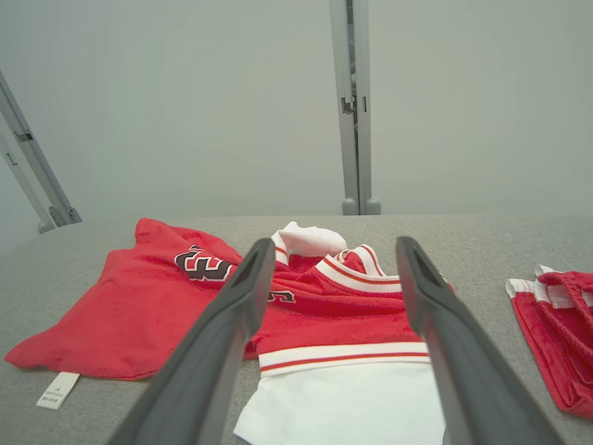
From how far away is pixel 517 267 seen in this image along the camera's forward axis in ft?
1.051

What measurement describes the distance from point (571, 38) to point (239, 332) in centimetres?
81.1

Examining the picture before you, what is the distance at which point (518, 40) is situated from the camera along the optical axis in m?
0.559

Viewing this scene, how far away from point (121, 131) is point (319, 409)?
957 mm

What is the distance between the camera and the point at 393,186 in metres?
0.783

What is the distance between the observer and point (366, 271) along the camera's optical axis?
310 millimetres

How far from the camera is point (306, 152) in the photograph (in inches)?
31.64

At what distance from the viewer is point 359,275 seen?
28.6 cm

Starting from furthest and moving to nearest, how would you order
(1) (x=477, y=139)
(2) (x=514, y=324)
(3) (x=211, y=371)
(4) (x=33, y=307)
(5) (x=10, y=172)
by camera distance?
(5) (x=10, y=172) > (1) (x=477, y=139) > (4) (x=33, y=307) > (2) (x=514, y=324) > (3) (x=211, y=371)

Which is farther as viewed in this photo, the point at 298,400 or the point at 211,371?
the point at 298,400

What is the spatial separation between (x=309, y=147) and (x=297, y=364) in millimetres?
631

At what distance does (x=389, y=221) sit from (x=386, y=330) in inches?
9.00

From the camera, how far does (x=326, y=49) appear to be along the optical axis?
0.675 meters

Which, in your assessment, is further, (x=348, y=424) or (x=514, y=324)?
(x=514, y=324)

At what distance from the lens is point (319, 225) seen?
1.555 feet

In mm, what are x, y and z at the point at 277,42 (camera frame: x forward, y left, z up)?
(695, 44, 409)

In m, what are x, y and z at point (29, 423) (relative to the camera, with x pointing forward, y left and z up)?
(0.260, 0.224, -0.168)

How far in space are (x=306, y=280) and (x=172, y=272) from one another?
0.572 feet

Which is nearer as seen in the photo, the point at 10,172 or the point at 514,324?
the point at 514,324

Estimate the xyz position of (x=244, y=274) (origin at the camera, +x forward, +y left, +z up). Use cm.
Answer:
(9.2, 1.5, -1.5)

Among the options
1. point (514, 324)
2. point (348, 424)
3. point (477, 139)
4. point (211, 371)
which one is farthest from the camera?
point (477, 139)

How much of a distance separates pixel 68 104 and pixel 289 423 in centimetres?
107.0

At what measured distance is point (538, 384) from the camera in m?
0.211
